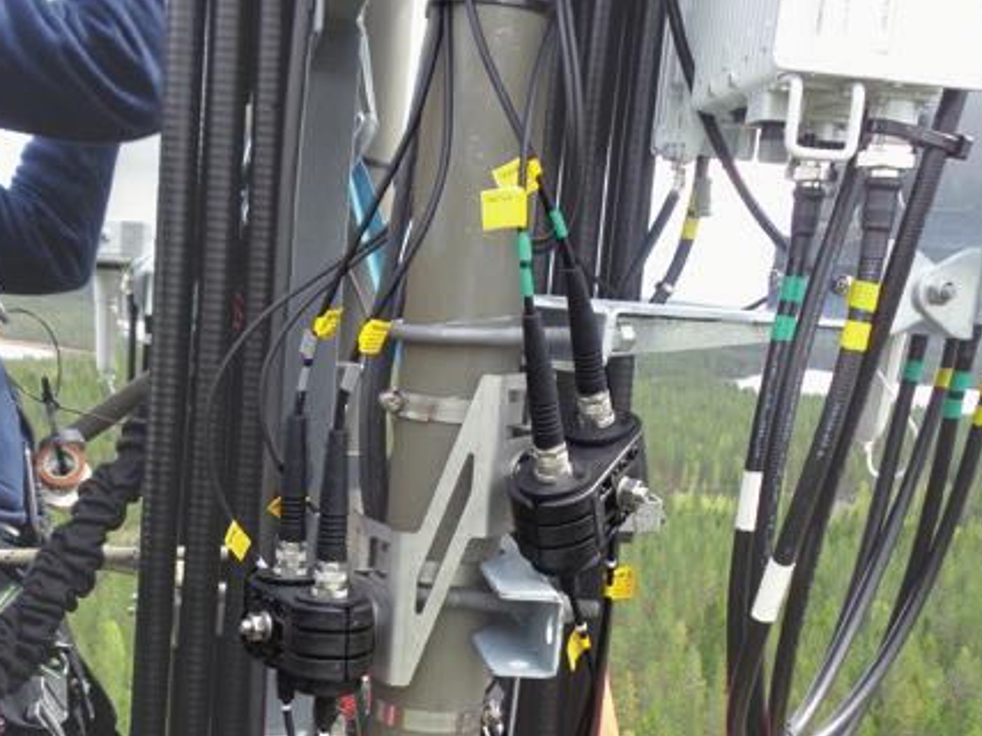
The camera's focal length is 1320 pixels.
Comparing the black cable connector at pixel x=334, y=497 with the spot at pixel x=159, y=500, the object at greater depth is the spot at pixel x=159, y=500.
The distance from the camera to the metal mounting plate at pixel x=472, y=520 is 0.918 metres.
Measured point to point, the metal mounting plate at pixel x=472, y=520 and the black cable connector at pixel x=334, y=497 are 0.100 metres apart.
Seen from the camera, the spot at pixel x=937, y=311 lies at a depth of 1.100 metres.
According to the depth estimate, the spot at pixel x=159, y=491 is 1.121 metres from the camera.
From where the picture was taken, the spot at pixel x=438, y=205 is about 0.933 metres away.
